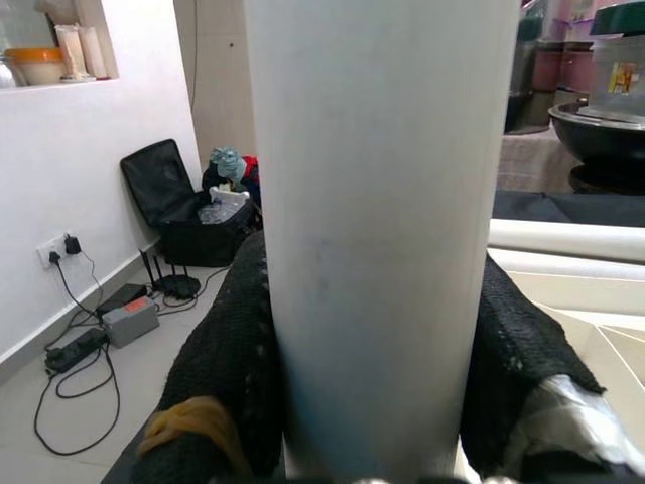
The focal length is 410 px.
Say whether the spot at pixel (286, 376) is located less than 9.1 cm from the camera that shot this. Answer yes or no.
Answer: yes
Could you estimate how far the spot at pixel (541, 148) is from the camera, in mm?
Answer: 976 mm
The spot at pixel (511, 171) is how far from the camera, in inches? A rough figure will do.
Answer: 40 in
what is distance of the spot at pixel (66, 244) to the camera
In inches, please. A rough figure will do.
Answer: 51 in
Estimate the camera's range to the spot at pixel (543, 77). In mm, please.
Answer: 988 mm
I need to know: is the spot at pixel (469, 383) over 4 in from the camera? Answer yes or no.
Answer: no
